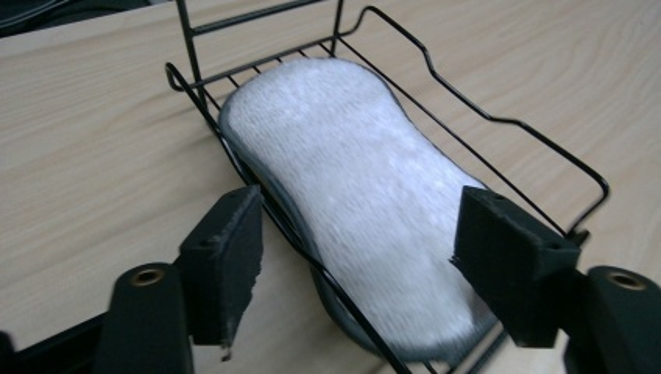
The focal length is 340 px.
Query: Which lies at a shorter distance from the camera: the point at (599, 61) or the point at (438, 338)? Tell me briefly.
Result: Closer: the point at (438, 338)
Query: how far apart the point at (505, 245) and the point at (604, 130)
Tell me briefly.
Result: About 0.286 m, straight-line.
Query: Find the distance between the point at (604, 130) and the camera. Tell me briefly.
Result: 0.283 m, roughly.
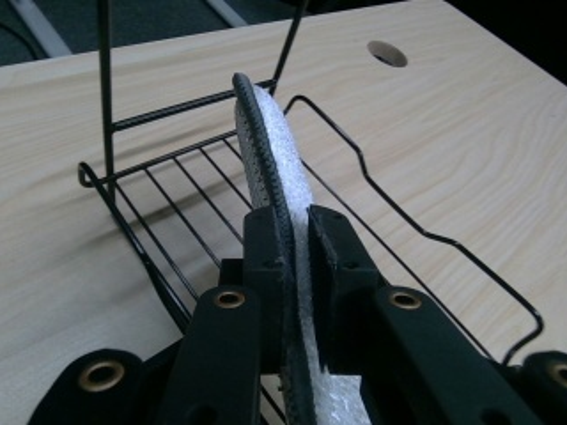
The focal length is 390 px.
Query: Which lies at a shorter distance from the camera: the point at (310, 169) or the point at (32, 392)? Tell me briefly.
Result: Closer: the point at (32, 392)
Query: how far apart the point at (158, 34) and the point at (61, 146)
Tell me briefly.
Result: About 1.473 m, straight-line.
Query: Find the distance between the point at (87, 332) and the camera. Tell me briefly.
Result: 0.175 m, roughly.
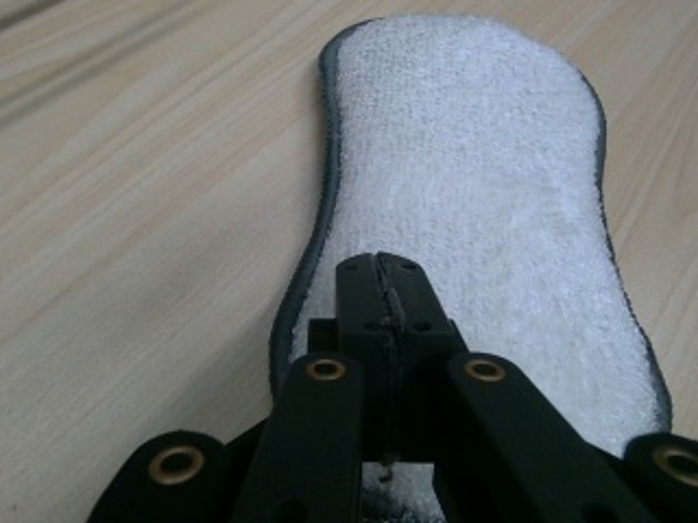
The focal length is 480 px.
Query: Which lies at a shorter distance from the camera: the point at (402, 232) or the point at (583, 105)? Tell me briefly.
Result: Closer: the point at (402, 232)
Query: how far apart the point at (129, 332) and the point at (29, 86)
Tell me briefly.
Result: About 0.091 m, straight-line.
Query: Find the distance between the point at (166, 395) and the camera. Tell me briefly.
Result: 0.116 m, roughly.
